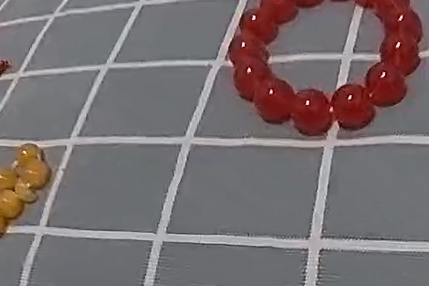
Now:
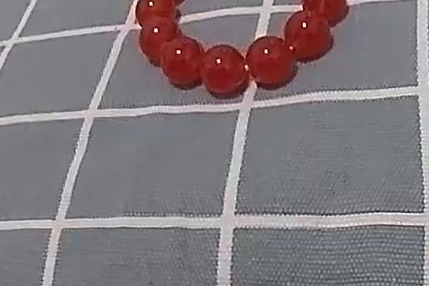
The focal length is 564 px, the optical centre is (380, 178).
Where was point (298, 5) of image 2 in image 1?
[376, 55]
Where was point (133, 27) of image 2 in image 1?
[225, 64]
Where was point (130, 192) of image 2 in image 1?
[227, 213]
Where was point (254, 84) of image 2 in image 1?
[336, 124]
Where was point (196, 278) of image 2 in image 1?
out of view
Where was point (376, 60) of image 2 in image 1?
out of view
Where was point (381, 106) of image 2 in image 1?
out of view
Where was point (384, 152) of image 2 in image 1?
out of view
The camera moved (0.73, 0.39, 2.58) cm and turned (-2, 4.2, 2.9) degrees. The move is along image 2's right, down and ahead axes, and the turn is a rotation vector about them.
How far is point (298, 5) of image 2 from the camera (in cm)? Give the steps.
Match in image 1: (376, 55)
Lens distortion: too large to triangulate
Estimated depth ~ 16.9 cm
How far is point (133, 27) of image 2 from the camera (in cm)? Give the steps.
Match in image 1: (225, 64)
Lens distortion: too large to triangulate
Estimated depth ~ 16.8 cm
